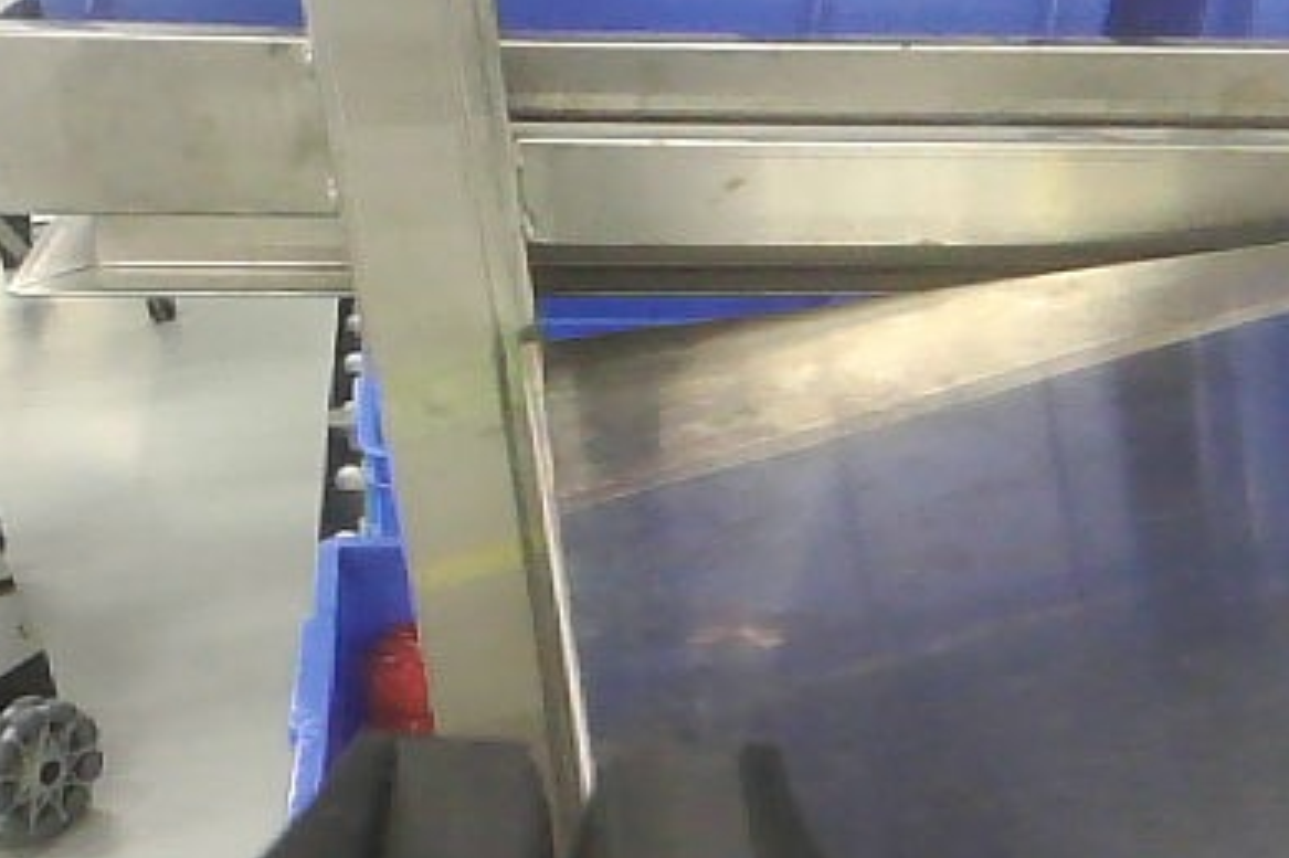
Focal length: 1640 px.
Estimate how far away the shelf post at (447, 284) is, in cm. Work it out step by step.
Actual size ≈ 6.0 cm
Edges: (358, 297), (529, 273)
Size in pixels = sqrt((529 - 358)^2 + (297 - 273)^2) = 173 px
Depth = focal length * actual size / size in pixels = 1640 * 6.0 / 173 = 56.9 cm
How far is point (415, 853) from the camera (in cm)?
9.8
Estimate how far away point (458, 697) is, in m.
0.599
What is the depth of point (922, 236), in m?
0.640
